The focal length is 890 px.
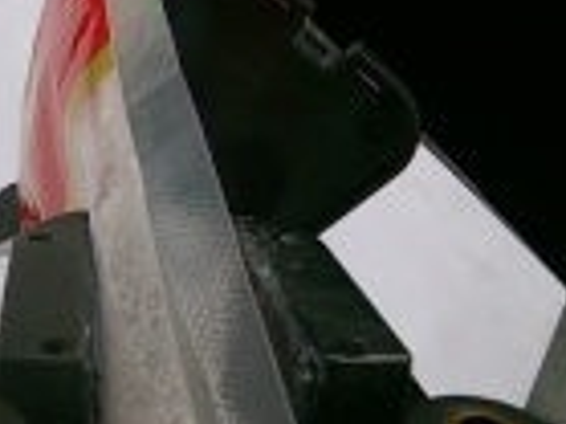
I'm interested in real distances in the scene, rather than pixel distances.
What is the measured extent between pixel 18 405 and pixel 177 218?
0.028m

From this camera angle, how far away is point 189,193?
0.098 meters

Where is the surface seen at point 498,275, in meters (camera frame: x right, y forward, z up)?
(0.106, 0.488, -0.033)

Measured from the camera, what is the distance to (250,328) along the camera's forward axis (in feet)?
0.284

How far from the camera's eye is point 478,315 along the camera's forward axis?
18.27 inches

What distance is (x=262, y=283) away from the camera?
95mm

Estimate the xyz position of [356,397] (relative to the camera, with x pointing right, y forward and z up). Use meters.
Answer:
(0.006, 0.083, -0.017)

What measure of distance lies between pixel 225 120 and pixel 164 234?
12.5cm

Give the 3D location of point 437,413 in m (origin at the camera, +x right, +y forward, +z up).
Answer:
(0.013, 0.080, -0.017)

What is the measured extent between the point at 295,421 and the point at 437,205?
412mm

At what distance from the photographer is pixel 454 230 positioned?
48.5 centimetres

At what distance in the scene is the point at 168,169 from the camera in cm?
10.0

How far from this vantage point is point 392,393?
83 millimetres

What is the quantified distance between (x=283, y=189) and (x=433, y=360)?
22.7cm

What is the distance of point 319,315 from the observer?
0.292 feet

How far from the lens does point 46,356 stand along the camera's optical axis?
77mm
